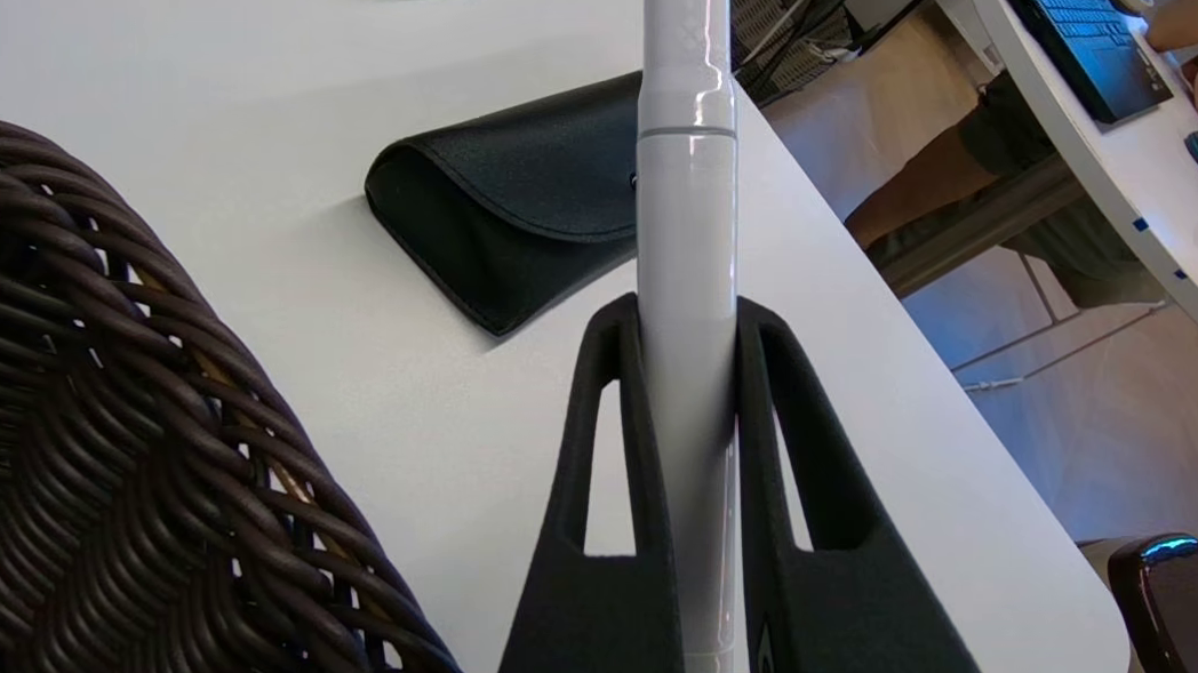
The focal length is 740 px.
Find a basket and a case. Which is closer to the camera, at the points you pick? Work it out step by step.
Basket: pixel (65, 392), depth ≈ 12.3 cm
Case: pixel (510, 210), depth ≈ 25.5 cm
Depths: 12.3 < 25.5
Closer to the camera: basket
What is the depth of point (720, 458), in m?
0.12
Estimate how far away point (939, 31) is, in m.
3.10
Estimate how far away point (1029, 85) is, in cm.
75.0
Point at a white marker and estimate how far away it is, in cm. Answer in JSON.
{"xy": [686, 199], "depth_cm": 11.5}
